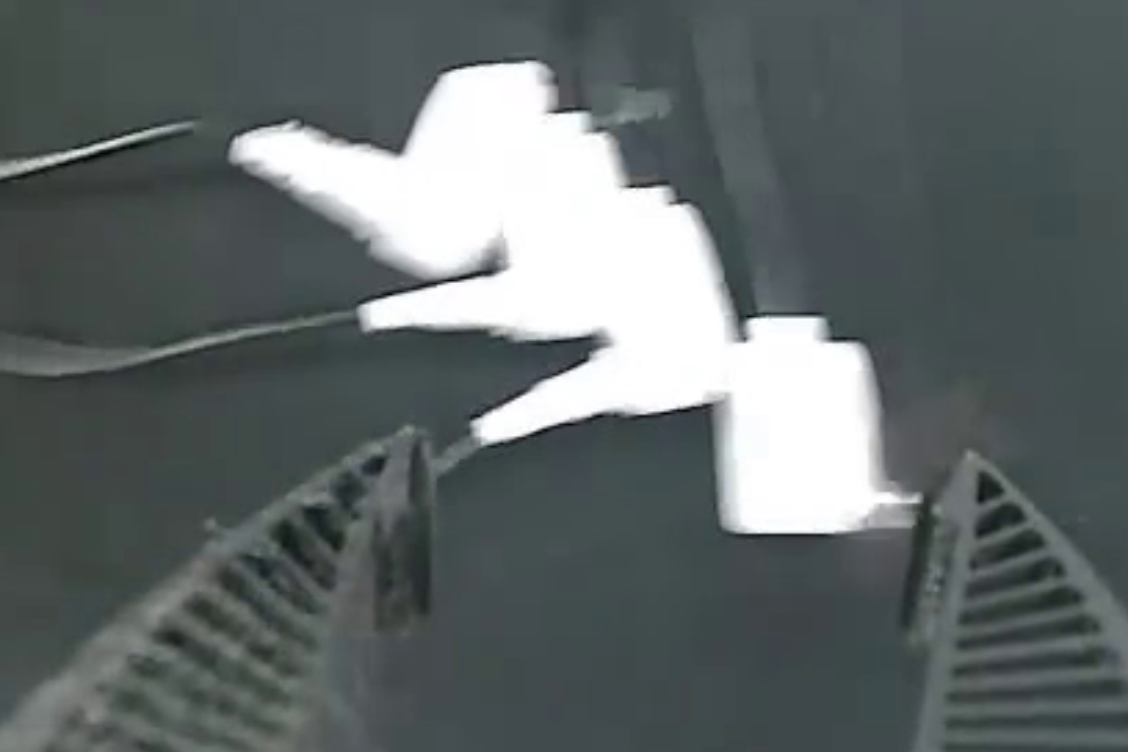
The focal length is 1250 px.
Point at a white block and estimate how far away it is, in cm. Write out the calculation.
Position in the image: (797, 421)
Opposite edges: (815, 319), (815, 532)
Apparent size = 532 - 319 = 213 px
Real size ~ 5.5 cm
Depth = focal length * real size / apparent size = 1250 * 5.5 / 213 = 32.3 cm
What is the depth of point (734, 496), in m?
0.322
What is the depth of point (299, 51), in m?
0.320
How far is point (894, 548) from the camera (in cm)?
32.6
